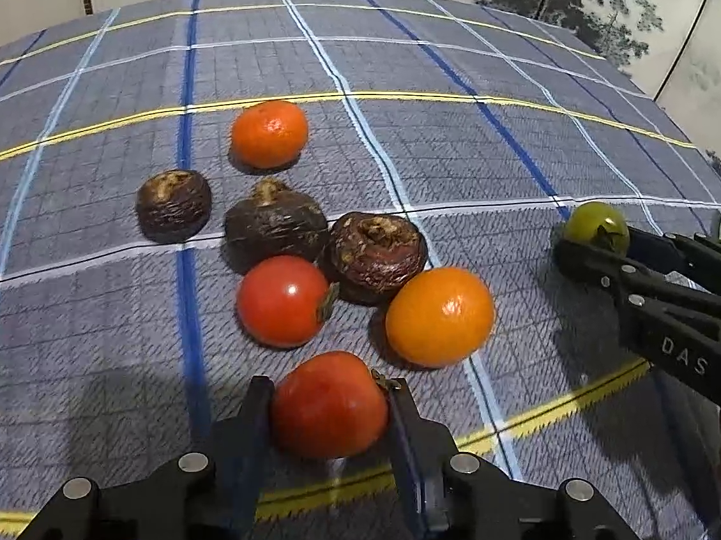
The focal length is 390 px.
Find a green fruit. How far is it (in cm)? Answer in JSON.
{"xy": [599, 225], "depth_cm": 15.7}
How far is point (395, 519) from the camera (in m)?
0.111
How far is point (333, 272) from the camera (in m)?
0.150
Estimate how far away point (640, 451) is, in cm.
12.5
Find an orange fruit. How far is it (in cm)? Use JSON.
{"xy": [440, 316], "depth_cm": 12.0}
